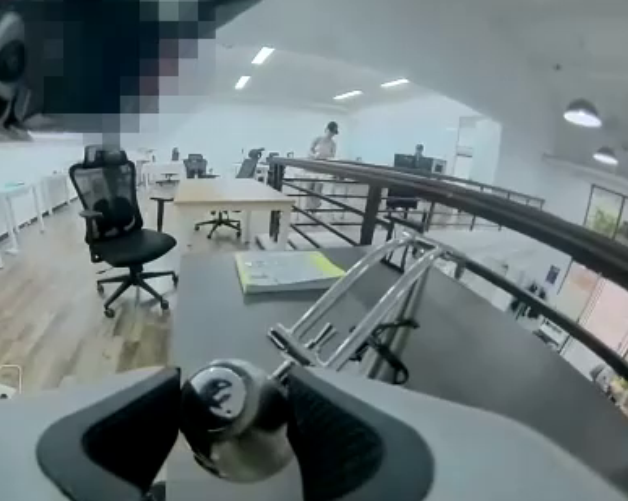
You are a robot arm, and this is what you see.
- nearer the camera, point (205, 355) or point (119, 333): point (205, 355)
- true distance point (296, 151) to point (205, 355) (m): 6.05
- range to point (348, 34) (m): 2.19
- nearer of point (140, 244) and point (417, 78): point (140, 244)
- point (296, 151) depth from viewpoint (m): 5.80
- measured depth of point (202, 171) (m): 4.47
